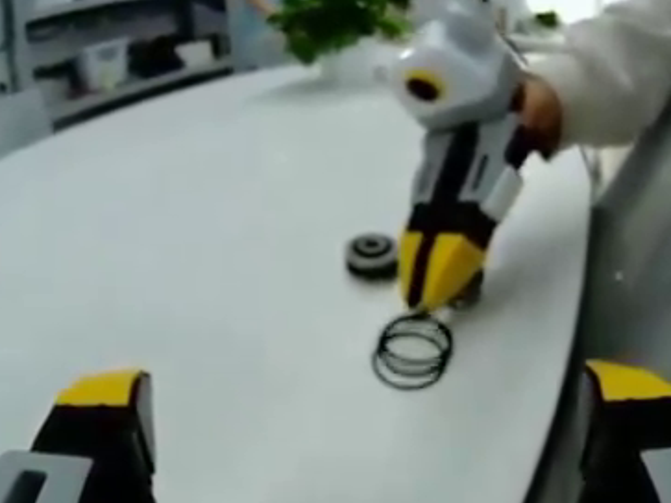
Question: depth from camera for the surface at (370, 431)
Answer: 0.19 meters.

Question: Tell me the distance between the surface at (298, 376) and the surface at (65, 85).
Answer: 2.72 meters.

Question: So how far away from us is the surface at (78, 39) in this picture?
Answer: 1.91 meters.

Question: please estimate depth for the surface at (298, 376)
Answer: 0.22 meters.

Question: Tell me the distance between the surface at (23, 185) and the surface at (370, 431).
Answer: 0.71 meters.

